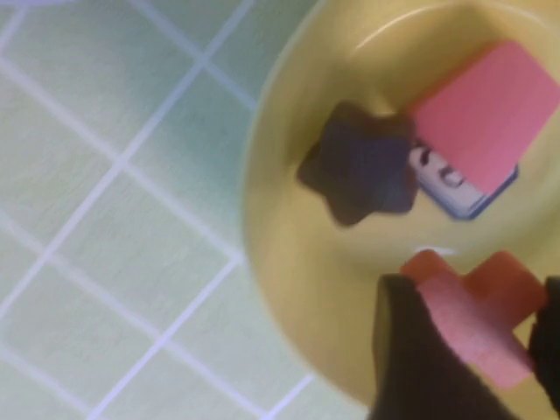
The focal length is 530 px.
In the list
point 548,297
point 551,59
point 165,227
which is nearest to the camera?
point 548,297

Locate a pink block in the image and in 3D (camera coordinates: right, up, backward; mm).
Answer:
(483, 115), at (60, 28, -151)

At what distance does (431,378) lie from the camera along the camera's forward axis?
0.07 metres

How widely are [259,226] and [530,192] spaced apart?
91 mm

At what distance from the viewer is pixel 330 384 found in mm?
138

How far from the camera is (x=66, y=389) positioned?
0.648 feet

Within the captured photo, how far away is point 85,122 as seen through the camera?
0.17 meters

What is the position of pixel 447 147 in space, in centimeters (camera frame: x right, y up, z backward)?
(5.0, 2.0, -15.3)

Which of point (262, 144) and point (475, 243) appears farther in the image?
point (475, 243)

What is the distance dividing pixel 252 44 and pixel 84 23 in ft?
0.17

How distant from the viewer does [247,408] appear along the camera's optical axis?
0.20 meters

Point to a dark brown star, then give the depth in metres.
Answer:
(363, 164), 0.142 metres

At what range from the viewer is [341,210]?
0.15 meters

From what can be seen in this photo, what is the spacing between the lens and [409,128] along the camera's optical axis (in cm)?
14.2

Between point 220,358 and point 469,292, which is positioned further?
point 220,358

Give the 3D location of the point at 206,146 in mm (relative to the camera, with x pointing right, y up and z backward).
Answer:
(-22, 23, -172)

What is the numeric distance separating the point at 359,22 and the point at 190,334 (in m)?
0.12

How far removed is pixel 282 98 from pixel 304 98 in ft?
0.06

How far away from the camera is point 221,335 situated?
19.0 cm
